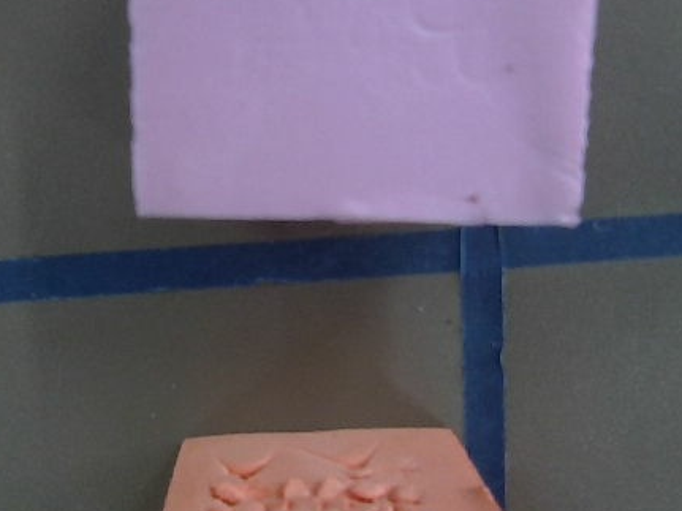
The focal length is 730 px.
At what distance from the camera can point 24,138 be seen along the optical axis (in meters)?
0.151

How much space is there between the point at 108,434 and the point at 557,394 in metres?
0.105

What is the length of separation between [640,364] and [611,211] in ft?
0.123

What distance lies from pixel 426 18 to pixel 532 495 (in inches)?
4.94

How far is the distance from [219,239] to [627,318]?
9.6 centimetres

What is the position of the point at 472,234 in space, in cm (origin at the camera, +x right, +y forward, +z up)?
(2.9, 16.7, 0.5)

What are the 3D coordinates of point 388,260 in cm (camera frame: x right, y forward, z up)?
(1.1, 16.5, -0.1)

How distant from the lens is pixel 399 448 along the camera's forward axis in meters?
0.157

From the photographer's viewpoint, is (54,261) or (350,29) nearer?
(350,29)

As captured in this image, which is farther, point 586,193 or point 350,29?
point 586,193

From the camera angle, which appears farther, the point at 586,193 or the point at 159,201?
the point at 586,193

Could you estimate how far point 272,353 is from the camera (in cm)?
16.6

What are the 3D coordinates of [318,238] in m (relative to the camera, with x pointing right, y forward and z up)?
(-0.005, 0.163, 0.004)

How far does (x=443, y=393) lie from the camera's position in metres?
0.173

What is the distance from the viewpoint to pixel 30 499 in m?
0.166

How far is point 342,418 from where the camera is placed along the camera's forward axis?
0.171 m

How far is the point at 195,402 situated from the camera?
16.6 cm

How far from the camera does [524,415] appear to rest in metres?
0.176

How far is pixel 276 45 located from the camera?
98mm

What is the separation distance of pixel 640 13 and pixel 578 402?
0.290 feet
